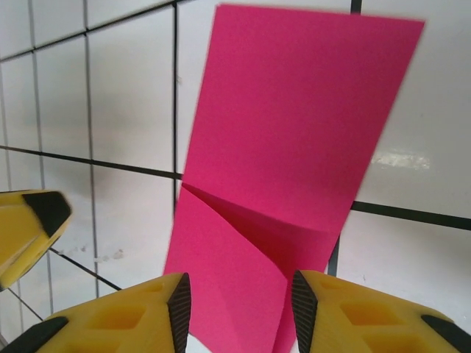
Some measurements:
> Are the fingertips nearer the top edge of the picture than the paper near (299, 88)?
No.
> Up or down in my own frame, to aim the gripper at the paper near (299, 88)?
Up.
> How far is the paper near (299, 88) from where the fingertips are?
85 mm.
